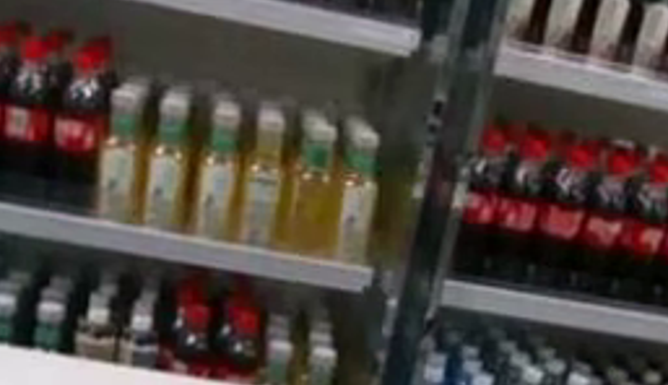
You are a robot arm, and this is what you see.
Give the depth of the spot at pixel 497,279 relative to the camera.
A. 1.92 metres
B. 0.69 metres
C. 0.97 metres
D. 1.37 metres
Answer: D
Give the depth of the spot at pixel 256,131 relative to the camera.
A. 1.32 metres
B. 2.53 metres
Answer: A
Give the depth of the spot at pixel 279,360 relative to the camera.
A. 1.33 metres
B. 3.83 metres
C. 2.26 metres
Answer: A
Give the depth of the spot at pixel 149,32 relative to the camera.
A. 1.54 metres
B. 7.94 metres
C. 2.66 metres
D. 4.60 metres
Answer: A
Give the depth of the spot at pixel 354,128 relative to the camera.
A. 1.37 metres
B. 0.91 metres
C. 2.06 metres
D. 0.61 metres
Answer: A
